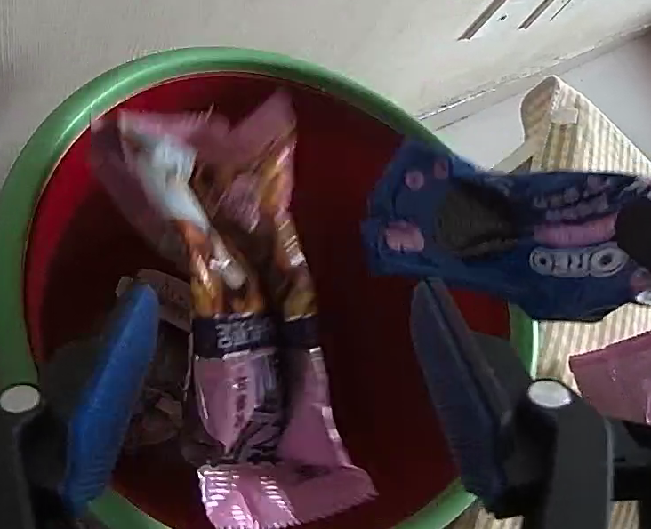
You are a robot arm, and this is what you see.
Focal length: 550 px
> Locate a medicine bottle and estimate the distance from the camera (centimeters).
No medicine bottle in this image
> Okay, the spot at [21, 171] versus the spot at [387, 54]: which one's closer to the camera?
The spot at [21, 171]
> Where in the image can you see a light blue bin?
Not in frame
> What depth does the camera see the bin at [5, 235] at?
16.8 centimeters
> Tell me if the spot at [543, 446] is farther away than the spot at [614, 269].
No
